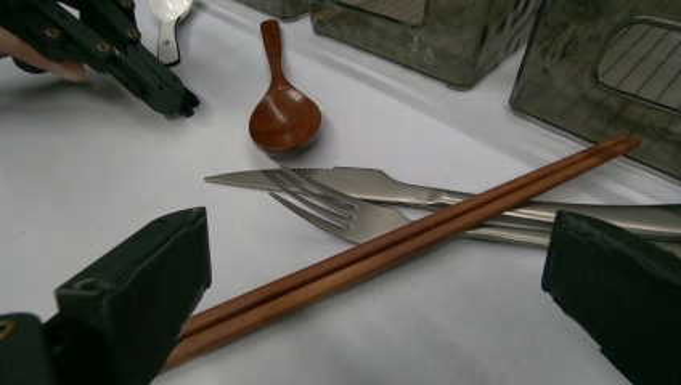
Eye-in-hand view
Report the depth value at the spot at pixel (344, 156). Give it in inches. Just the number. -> 8
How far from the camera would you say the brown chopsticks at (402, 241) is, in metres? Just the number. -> 0.14
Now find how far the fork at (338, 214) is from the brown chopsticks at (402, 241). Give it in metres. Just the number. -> 0.04
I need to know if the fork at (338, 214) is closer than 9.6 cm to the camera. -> no
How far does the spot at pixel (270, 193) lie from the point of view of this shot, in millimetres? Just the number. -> 177
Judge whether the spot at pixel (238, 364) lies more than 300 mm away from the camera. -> no
